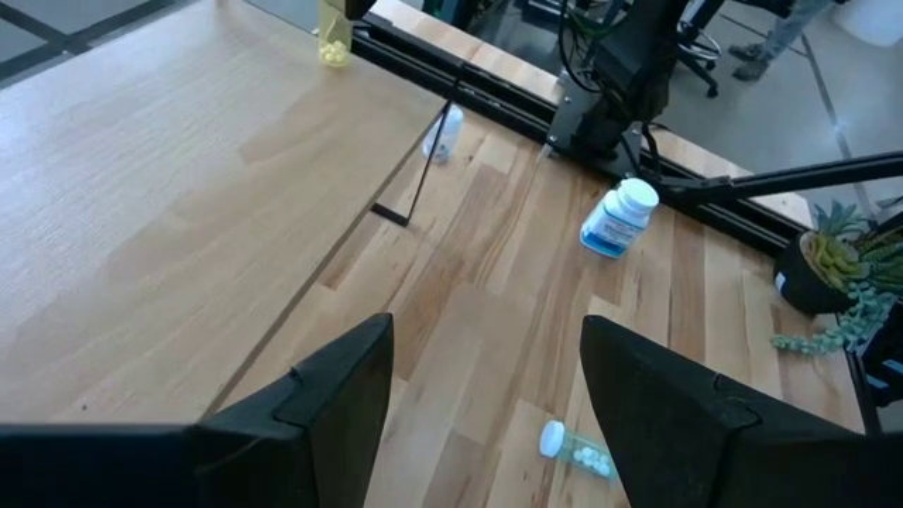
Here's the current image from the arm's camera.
Was the camera aimed too far left to have the white bottle at (615,223) centred?
(A) no
(B) yes

B

If this photo were rotated 180 degrees, which would then sit nearer the top edge, the white bottle at (615,223) or the white cap at (553,431)?
(A) the white bottle
(B) the white cap

B

Pulling the white bottle at (615,223) to centre it in the picture: is the leading edge its right or left side?
(A) right
(B) left

B

